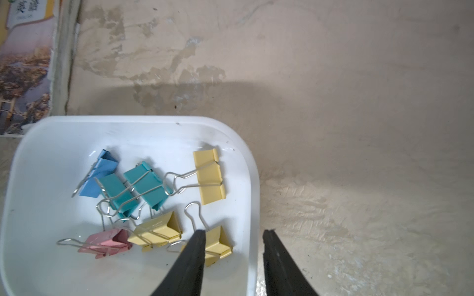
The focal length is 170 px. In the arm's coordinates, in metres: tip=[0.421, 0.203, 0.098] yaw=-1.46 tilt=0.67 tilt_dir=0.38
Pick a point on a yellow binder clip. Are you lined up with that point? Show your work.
Yellow binder clip: pixel (206, 158)
Spot straight below the gripper: (251, 213)
Error right in the image ≈ -0.046 m
Error up in the image ≈ 0.053 m
Image right, in the arm's axes = (cos(yaw), sin(yaw)) = (cos(-1.46), sin(-1.46)) = (0.111, -0.994)
Image up, in the arm's axes = (-sin(yaw), cos(yaw)) = (0.994, 0.111)
Move = error right × image right + error up × image up = -0.046 × (0.111, -0.994) + 0.053 × (0.994, 0.111) = (0.048, 0.052) m
New position = tip + move = (0.421, 0.203) + (0.048, 0.052) = (0.469, 0.255) m
Distance to move = √(0.048² + 0.052²) = 0.071 m
Lined up (within 0.02 m)? 0.071 ≥ 0.02, so no
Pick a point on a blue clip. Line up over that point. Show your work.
Blue clip: pixel (150, 181)
Spot straight below the gripper: (251, 213)
Error right in the image ≈ -0.115 m
Error up in the image ≈ 0.030 m
Image right, in the arm's axes = (cos(yaw), sin(yaw)) = (cos(-1.46), sin(-1.46)) = (0.111, -0.994)
Image up, in the arm's axes = (-sin(yaw), cos(yaw)) = (0.994, 0.111)
Move = error right × image right + error up × image up = -0.115 × (0.111, -0.994) + 0.030 × (0.994, 0.111) = (0.017, 0.118) m
New position = tip + move = (0.421, 0.203) + (0.017, 0.118) = (0.438, 0.321) m
Distance to move = √(0.017² + 0.118²) = 0.119 m
Lined up already (within 0.02 m)? 0.119 ≥ 0.02, so no
